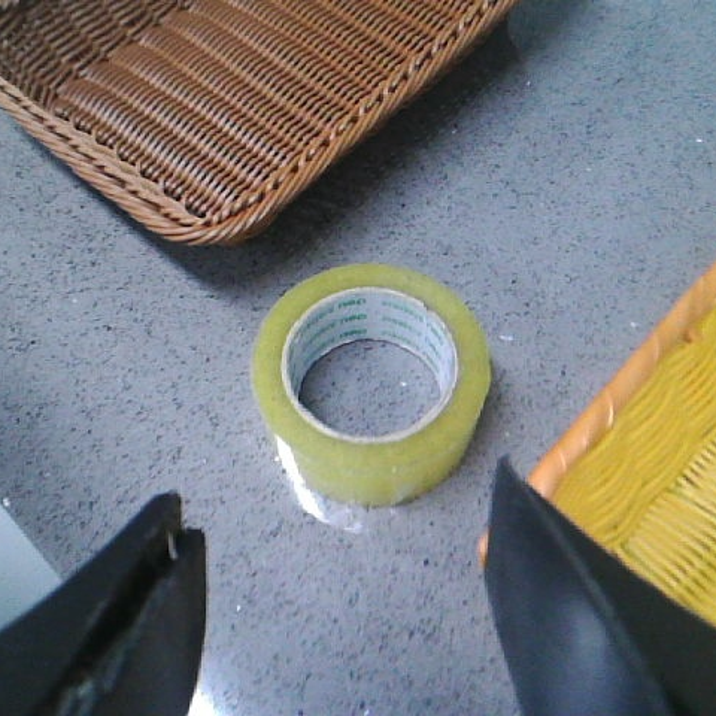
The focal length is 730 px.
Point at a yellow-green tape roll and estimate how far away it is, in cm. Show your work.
Pixel: (376, 302)
Opposite edges: (329, 495), (404, 269)
Size in pixels = √((404 − 329)² + (495 − 269)²) = 238 px
Physical size ≈ 11.5 cm
Distance = focal length × physical size ÷ size in pixels = 730 × 11.5 ÷ 238 = 35.3 cm
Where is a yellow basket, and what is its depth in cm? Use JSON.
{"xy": [680, 470], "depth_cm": 33.9}
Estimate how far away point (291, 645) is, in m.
0.325
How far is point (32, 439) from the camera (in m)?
0.380
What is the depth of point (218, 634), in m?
0.329
